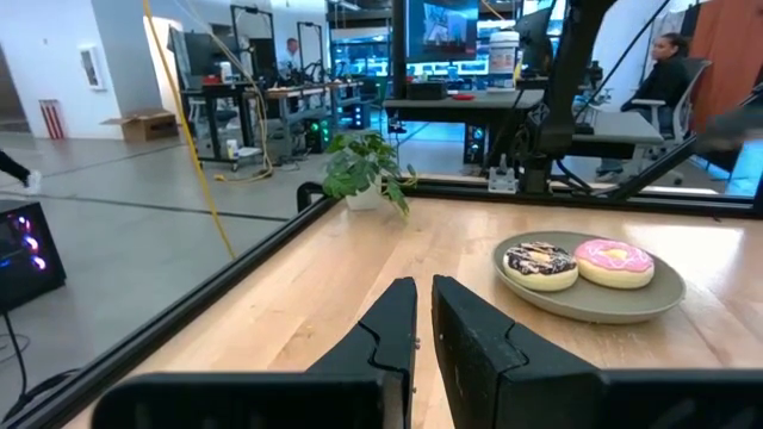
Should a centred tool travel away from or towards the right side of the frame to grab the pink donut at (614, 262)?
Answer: towards
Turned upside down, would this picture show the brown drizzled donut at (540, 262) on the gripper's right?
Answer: no
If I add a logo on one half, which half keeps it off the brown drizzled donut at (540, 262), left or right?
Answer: left
